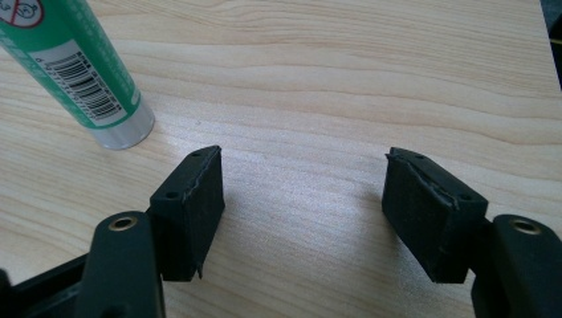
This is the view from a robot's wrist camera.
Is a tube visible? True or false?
true
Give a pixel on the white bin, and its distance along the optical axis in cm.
not in this picture
